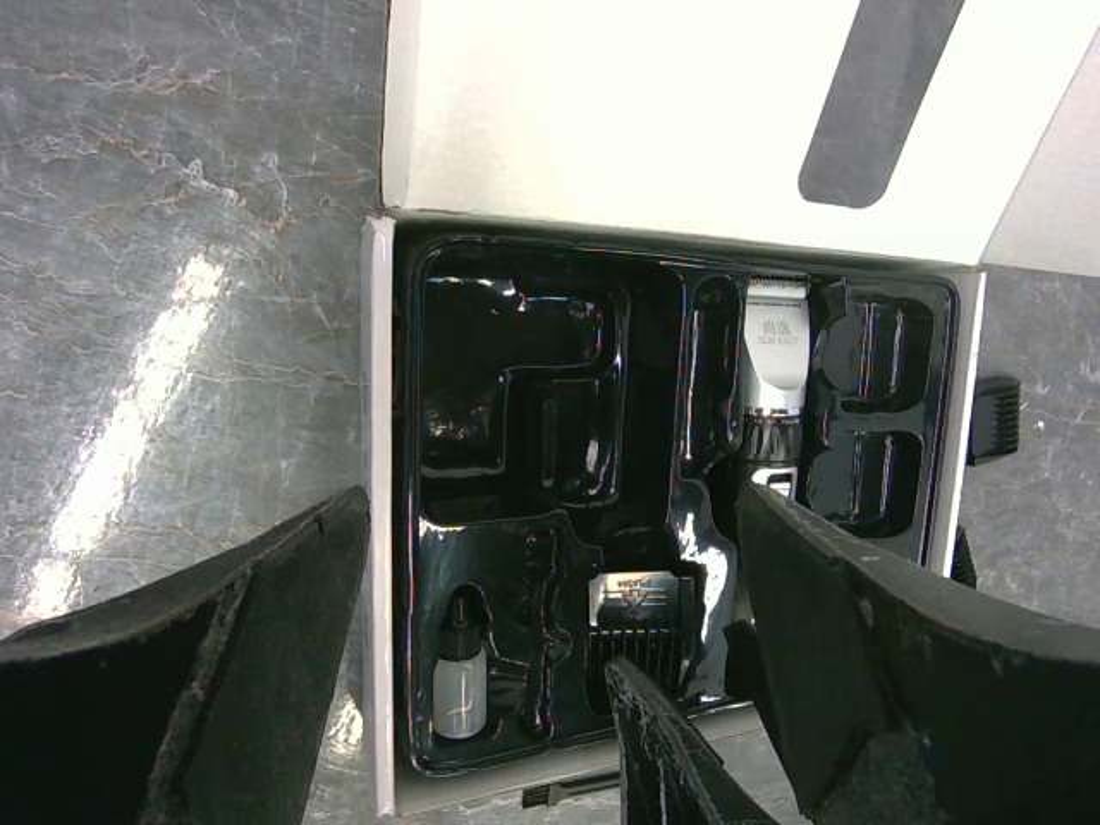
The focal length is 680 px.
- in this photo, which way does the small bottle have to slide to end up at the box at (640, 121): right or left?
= right
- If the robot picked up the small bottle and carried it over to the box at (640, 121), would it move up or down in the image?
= up
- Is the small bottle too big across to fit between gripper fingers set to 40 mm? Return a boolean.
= false
